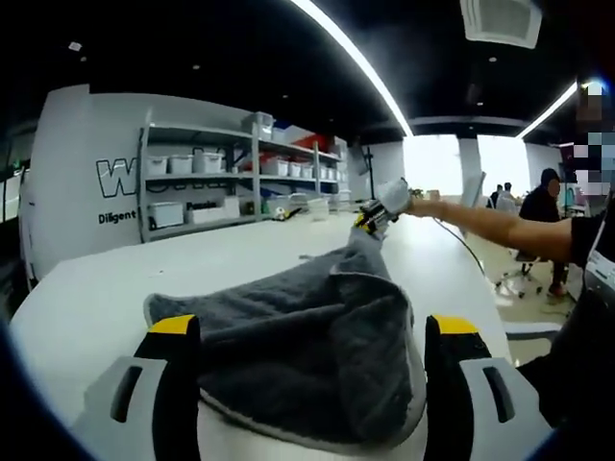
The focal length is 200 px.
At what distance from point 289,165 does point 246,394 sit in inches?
134.05

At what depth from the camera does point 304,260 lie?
1.490 feet

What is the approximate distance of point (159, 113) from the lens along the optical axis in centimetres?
185.4

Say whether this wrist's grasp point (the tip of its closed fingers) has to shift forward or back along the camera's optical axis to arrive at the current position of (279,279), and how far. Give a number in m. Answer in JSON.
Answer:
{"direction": "forward", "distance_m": 0.199}

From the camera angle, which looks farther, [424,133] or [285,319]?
[424,133]

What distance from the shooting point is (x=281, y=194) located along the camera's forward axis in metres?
3.992

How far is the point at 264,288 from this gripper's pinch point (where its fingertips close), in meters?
0.181

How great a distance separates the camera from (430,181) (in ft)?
16.205

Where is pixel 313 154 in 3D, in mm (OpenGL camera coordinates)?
(42, 1462, -3771)

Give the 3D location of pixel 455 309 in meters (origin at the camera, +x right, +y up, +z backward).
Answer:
(0.178, -0.099, -0.191)

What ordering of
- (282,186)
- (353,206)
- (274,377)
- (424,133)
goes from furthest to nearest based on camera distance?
(424,133) > (282,186) > (353,206) > (274,377)

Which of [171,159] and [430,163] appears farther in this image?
[430,163]

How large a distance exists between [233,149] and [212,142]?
46.3cm

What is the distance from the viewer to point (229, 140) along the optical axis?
259.8 centimetres

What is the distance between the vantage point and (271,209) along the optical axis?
235.3cm

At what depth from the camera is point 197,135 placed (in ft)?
6.904

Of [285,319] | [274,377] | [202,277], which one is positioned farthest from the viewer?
[202,277]

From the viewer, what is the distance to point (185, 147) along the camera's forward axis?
90.62 inches

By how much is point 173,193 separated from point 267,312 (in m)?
2.750

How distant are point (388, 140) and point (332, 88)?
10.881 ft

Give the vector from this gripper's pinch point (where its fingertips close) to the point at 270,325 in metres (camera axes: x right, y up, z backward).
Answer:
(-0.034, -0.034, -0.041)

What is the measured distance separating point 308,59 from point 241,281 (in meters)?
2.883

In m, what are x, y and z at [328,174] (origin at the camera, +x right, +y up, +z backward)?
(0.359, 1.200, -4.314)

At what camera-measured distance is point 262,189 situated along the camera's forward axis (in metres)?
3.586

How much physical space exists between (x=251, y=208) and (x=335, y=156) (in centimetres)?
262.7

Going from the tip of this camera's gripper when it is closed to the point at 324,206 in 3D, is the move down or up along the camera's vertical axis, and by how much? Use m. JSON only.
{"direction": "up", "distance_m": 0.193}
